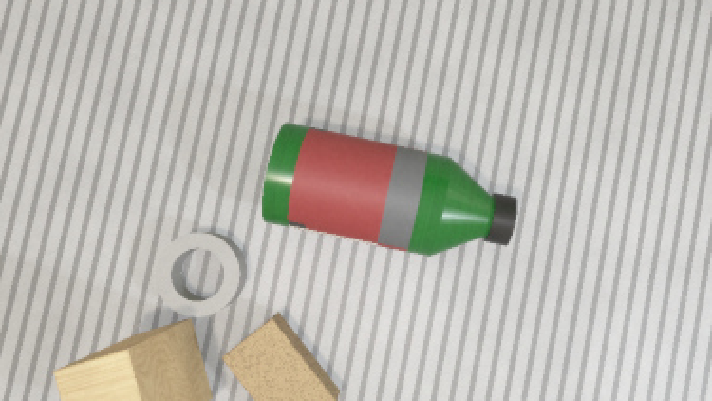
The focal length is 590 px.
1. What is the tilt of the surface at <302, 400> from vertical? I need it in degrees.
90°
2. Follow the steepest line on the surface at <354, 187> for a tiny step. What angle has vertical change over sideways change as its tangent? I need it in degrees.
1°
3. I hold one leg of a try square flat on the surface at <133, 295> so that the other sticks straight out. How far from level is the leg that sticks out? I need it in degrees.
90°
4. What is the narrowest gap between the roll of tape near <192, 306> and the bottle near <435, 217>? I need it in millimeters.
29 mm
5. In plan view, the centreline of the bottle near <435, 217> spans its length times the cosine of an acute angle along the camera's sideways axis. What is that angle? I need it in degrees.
12°
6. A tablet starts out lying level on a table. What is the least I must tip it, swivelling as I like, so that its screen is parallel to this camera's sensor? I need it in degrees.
4°
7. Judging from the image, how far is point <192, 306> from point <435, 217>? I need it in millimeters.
159 mm
